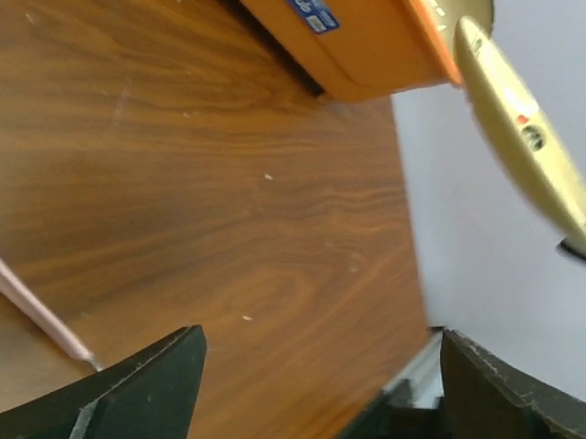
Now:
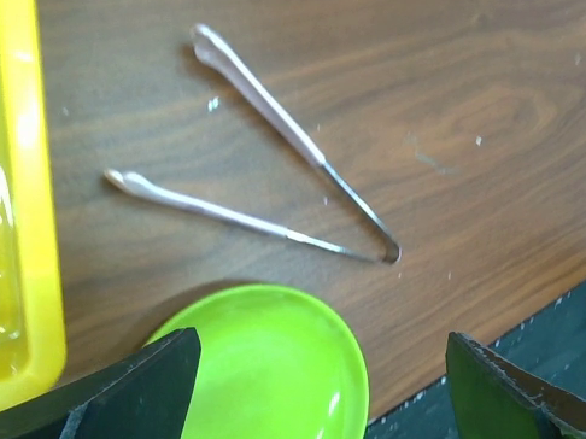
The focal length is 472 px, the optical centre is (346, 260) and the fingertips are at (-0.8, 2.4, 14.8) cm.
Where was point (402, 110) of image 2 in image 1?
[175, 294]
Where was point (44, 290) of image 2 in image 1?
out of view
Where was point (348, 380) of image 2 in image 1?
out of view
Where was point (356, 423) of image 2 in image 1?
out of view
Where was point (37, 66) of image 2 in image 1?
out of view
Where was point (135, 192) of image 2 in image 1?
out of view
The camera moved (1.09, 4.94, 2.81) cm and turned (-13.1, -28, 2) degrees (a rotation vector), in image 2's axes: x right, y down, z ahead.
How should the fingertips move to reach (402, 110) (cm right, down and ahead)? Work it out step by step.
In image 1: (175, 294)
Lens distortion: small
Corrected for the turn = (175, 294) rotated by (13.1, 28, -2) degrees = (413, 186)
Shift in y = 186 - 110 = 76 px
Pixels from centre = 186 - 260 = -74 px
Depth = (focal length * move down - pixels from centre * move ahead) / shift = (472 * 4.94 - (-74) * 2.81) / 76 = (2331.68 - (-207.94)) / 76 = 2539.62 / 76 = 33.4 cm
Right of the camera = (x - centre x) * depth / focal length = (402 - 346) * 33.4 / 472 = 4.0 cm
Down from the camera = (y - centre y) * depth / focal length = (110 - 260) * 33.4 / 472 = -10.6 cm
From the fingertips = (right, down, depth) - fingertips = (4.0, -10.6, 33.4) - (-0.8, 2.4, 14.8) = (4.8, -13.0, 18.6) cm
Between the fingers? no
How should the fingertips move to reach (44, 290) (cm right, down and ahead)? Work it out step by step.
In image 1: out of view, so can't triangulate
Depth by eye: about 16.9 cm
Right of the camera: about -11.0 cm
Down from the camera: about 1.1 cm
From the fingertips = (right, down, depth) - fingertips = (-11.0, 1.1, 16.9) - (-0.8, 2.4, 14.8) = (-10.2, -1.3, 2.1) cm
Between the fingers? no
